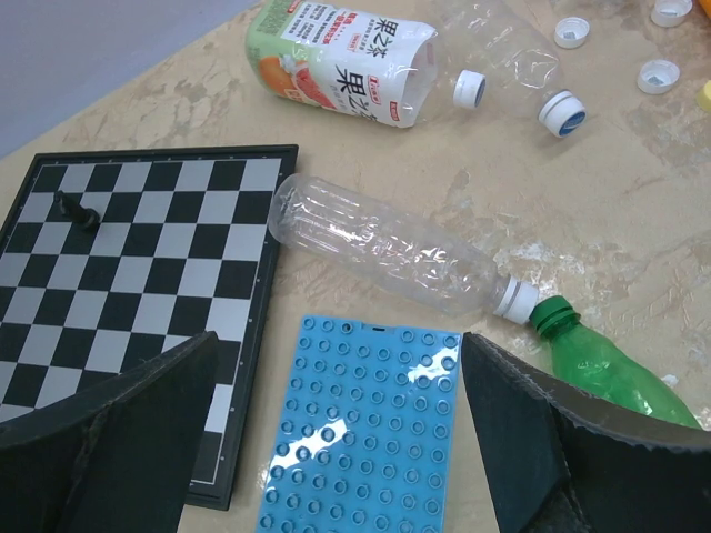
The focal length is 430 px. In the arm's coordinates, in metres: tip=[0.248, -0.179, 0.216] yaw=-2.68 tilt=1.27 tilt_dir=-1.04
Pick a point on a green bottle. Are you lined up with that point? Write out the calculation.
Green bottle: at (589, 361)
Spot straight below the gripper: (402, 405)
Error right in the picture: about 0.124 m
Error up in the picture: about 0.021 m
Picture right, in the arm's axes = (cos(yaw), sin(yaw)) = (cos(-2.68), sin(-2.68)) = (-0.895, -0.445)
Picture up, in the arm's axes = (-sin(yaw), cos(yaw)) = (0.445, -0.895)
Move = error right * picture right + error up * picture up = 0.124 * (-0.895, -0.445) + 0.021 * (0.445, -0.895) = (-0.102, -0.074) m
Target = tip + move = (0.248, -0.179) + (-0.102, -0.074) = (0.146, -0.253) m
Length of the move = sqrt((-0.102)^2 + (-0.074)^2) = 0.126 m
Lined up (within 0.02 m)? 0.126 >= 0.02, so no
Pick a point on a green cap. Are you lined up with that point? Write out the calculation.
Green cap: at (553, 308)
Spot straight below the gripper: (402, 405)
Error right in the picture: about 0.111 m
Error up in the picture: about 0.062 m
Picture right, in the arm's axes = (cos(yaw), sin(yaw)) = (cos(-2.68), sin(-2.68)) = (-0.895, -0.445)
Picture up, in the arm's axes = (-sin(yaw), cos(yaw)) = (0.445, -0.895)
Move = error right * picture right + error up * picture up = 0.111 * (-0.895, -0.445) + 0.062 * (0.445, -0.895) = (-0.072, -0.105) m
Target = tip + move = (0.248, -0.179) + (-0.072, -0.105) = (0.176, -0.284) m
Length of the move = sqrt((-0.072)^2 + (-0.105)^2) = 0.127 m
Lined up (within 0.02 m)? 0.127 >= 0.02, so no
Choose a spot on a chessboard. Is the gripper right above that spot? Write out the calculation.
Chessboard: at (176, 263)
Spot straight below the gripper: (402, 405)
Error right in the picture: about -0.200 m
Error up in the picture: about 0.128 m
Picture right, in the arm's axes = (cos(yaw), sin(yaw)) = (cos(-2.68), sin(-2.68)) = (-0.895, -0.445)
Picture up, in the arm's axes = (-sin(yaw), cos(yaw)) = (0.445, -0.895)
Move = error right * picture right + error up * picture up = -0.200 * (-0.895, -0.445) + 0.128 * (0.445, -0.895) = (0.236, -0.026) m
Target = tip + move = (0.248, -0.179) + (0.236, -0.026) = (0.484, -0.205) m
Length of the move = sqrt(0.236^2 + (-0.026)^2) = 0.237 m
Lined up (within 0.02 m)? 0.237 >= 0.02, so no
